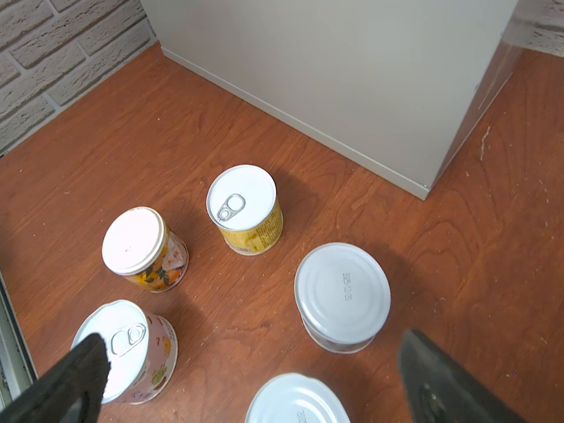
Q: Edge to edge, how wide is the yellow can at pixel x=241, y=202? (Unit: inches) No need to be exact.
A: 3in.
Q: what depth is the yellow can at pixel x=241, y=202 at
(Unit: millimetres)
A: 309mm.
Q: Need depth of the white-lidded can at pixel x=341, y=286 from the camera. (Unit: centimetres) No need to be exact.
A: 24cm.
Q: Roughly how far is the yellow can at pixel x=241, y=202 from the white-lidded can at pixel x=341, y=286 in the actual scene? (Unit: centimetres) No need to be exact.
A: 12cm.
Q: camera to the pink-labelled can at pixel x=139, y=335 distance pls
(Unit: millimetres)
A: 258mm.
